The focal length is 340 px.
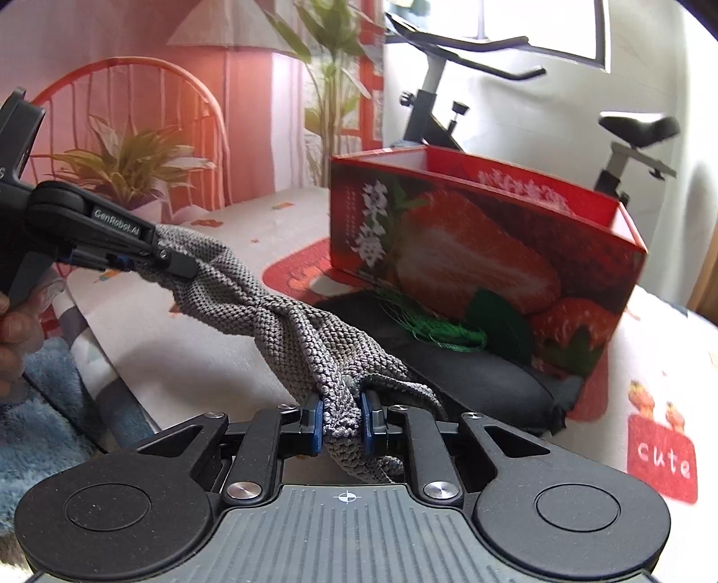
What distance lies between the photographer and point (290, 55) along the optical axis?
1.746ft

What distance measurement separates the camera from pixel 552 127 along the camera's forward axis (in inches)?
33.34

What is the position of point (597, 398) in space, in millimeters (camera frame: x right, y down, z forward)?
(215, 73, 219)

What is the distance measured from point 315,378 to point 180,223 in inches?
19.78

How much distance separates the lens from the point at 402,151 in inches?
16.30

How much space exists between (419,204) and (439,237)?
3.4 centimetres

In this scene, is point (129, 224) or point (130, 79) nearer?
point (129, 224)

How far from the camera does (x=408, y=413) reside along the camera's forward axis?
0.100 metres

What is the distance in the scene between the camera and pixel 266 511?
0.056m

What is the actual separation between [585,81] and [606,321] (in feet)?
3.545

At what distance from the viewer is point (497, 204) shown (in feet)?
0.761

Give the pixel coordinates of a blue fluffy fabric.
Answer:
(39,403)

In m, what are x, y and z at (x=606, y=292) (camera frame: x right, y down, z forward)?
(0.201, -0.016, 0.199)

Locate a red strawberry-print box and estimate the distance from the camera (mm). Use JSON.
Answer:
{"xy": [484, 251], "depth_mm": 257}

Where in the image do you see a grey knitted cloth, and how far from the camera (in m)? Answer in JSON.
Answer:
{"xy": [279, 315], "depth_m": 0.183}

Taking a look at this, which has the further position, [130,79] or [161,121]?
[161,121]

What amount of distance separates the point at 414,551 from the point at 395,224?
290 millimetres

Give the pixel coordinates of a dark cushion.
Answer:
(470, 376)

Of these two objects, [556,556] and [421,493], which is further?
[421,493]

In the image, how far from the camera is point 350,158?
33.5cm

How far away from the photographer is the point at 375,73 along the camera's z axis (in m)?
0.734
